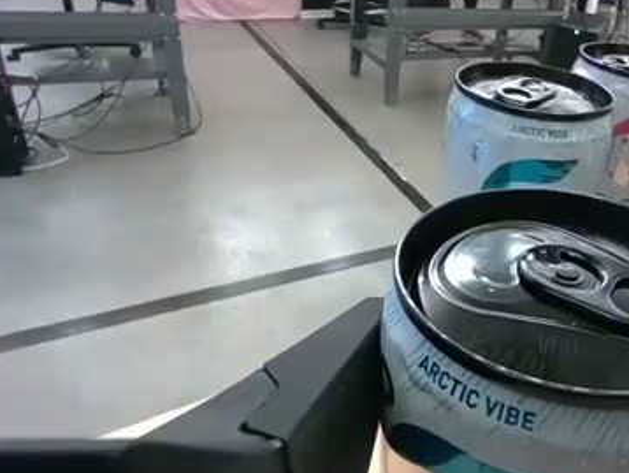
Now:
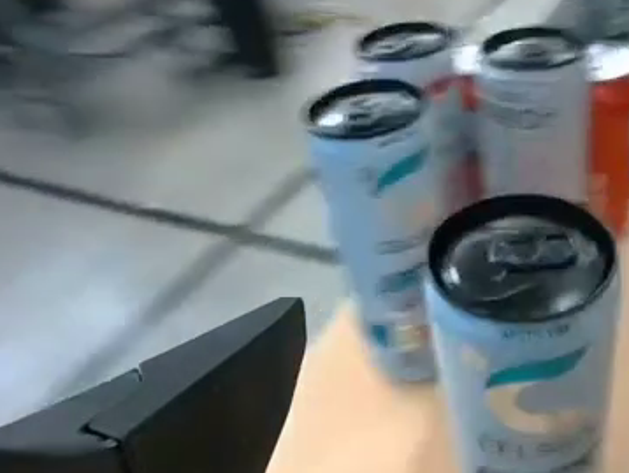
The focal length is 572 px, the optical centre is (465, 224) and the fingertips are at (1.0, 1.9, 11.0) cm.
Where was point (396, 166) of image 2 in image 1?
[526, 163]
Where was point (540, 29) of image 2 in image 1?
out of view
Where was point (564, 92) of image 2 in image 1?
out of view
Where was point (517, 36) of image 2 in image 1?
out of view
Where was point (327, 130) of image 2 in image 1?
[473, 90]
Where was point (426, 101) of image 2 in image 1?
[605, 111]
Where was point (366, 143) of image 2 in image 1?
[501, 117]
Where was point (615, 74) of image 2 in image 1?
out of view
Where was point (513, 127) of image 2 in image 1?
out of view
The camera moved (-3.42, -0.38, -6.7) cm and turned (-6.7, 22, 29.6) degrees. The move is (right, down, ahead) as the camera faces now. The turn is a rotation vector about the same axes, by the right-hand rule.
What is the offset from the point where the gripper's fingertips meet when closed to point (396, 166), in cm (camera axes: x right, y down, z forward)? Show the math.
In image 1: (526, 163)
Lens distortion: small
With the camera's turn undone = (526, 163) rotated by (6.7, -22, -29.6) degrees = (251, 127)
Shift in x = 251 - 396 = -145 px
Pixels from centre = 251 - 465 = -214 px
Depth = (focal length × move right - pixels from centre × move ahead) / shift = (572 × (-3.42) - (-214) × (-6.7)) / (-145) = (-1956.24 - 1433.8) / (-145) = -3390.04 / (-145) = 23.4 cm
Right of the camera = (x - centre x) × depth / focal length = (396 - 465) × 23.4 / 572 = -2.8 cm
Down from the camera = (y - centre y) × depth / focal length = (166 - 224) × 23.4 / 572 = -2.4 cm
From the fingertips = (right, down, depth) - fingertips = (-2.8, -2.4, 23.4) - (1.0, 1.9, 11.0) = (-3.8, -4.3, 12.4) cm
Between the fingers? no
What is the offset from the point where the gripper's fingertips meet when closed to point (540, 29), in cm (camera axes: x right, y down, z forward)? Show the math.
In image 1: out of view, so can't triangulate
Depth by eye ≈ 29.8 cm
Right of the camera = (x - centre x) × depth / focal length = (540 - 465) × 29.8 / 572 = 3.9 cm
Down from the camera = (y - centre y) × depth / focal length = (29 - 224) × 29.8 / 572 = -10.2 cm
From the fingertips = (right, down, depth) - fingertips = (3.9, -10.2, 29.8) - (1.0, 1.9, 11.0) = (2.9, -12.1, 18.8) cm
Between the fingers? no
